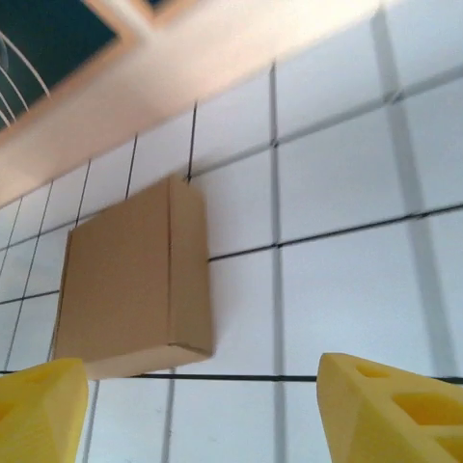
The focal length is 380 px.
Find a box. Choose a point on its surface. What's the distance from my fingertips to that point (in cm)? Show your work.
Where the fingertips would meet: at (200, 376), depth ≈ 9.3 cm
Box: at (135, 317), depth ≈ 30.5 cm
Forward = object depth − fingertip depth = 30.5 − 9.3 = 21.2 cm
Right of the fingertips ≈ -4.7 cm
Down from the fingertips ≈ 3.2 cm
Total distance = √(forward² + right² + down²) = √(21.2² + (-4.7)² + 3.2²) = 21.9 cm
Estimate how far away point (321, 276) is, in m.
0.273
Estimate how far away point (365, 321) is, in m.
0.243
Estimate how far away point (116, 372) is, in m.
0.343
